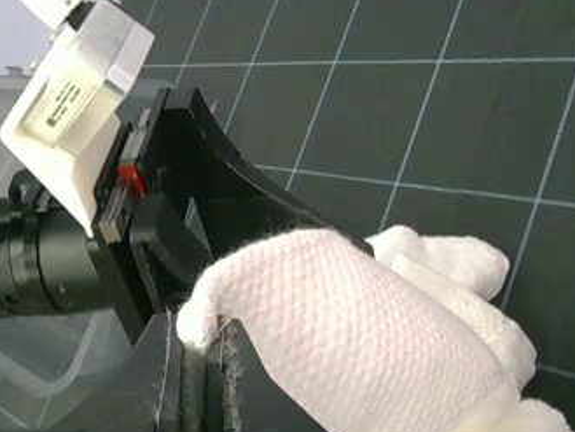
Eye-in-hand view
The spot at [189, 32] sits 78.8 cm from the camera.
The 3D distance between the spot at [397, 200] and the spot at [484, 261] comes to 11.1 cm.
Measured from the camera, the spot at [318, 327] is 17.1 cm away.
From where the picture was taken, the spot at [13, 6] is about 89.4 cm away.
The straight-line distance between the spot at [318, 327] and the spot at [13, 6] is 87.2 cm.
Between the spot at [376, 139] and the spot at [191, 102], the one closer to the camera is the spot at [191, 102].
